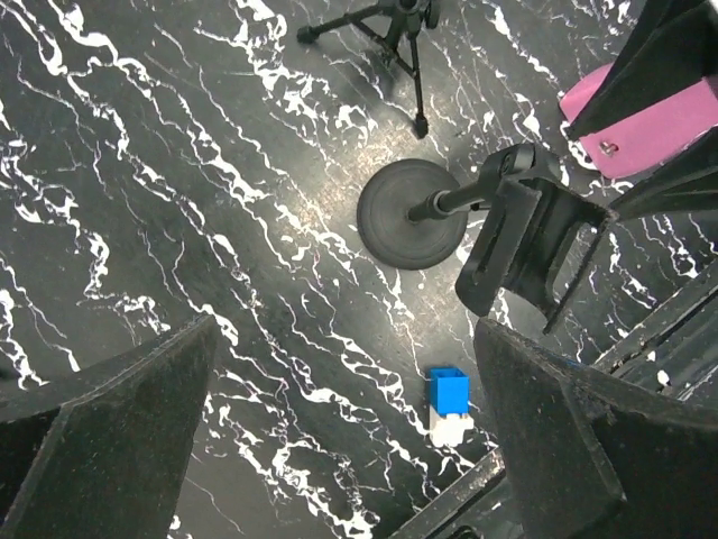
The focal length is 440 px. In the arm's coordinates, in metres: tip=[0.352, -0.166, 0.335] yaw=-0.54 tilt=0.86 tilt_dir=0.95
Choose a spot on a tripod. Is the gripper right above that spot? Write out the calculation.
Tripod: pixel (412, 19)
Spot straight below the gripper: (320, 286)
Error right in the picture ≈ 0.072 m
Error up in the picture ≈ 0.224 m
Picture right, in the arm's axes = (cos(yaw), sin(yaw)) = (cos(-0.54), sin(-0.54)) = (0.858, -0.514)
Picture up, in the arm's axes = (-sin(yaw), cos(yaw)) = (0.514, 0.858)
Move = error right × picture right + error up × picture up = 0.072 × (0.858, -0.514) + 0.224 × (0.514, 0.858) = (0.177, 0.155) m
Goal = tip + move = (0.352, -0.166) + (0.177, 0.155) = (0.529, -0.011) m
Distance to move = √(0.177² + 0.155²) = 0.235 m
Lined up (within 0.02 m)? 0.235 ≥ 0.02, so no
